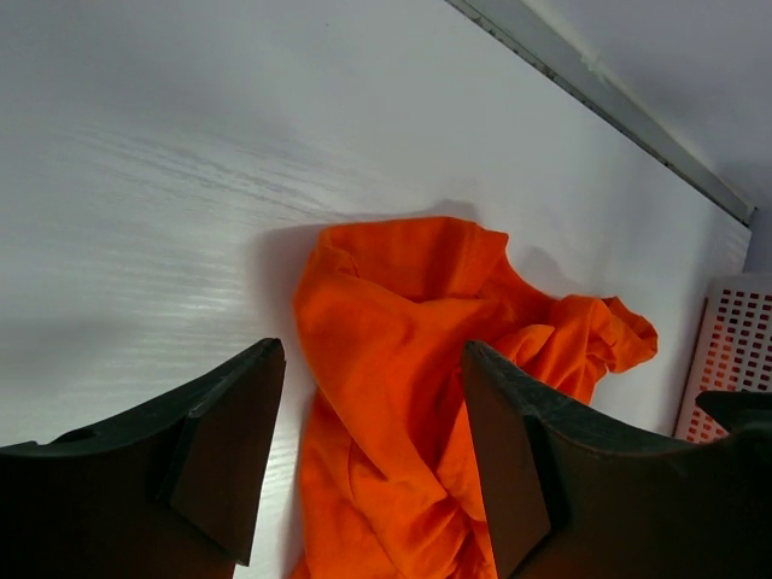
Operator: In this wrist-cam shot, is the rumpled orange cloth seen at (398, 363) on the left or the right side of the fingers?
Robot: Right.
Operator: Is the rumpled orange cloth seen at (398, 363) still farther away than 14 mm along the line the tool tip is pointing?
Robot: Yes.
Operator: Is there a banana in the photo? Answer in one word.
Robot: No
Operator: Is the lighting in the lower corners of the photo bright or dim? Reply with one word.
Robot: Dim
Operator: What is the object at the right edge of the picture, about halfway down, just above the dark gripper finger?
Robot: A pale container with holes
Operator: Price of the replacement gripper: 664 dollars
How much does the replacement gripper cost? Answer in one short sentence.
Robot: The replacement gripper costs 664 dollars.
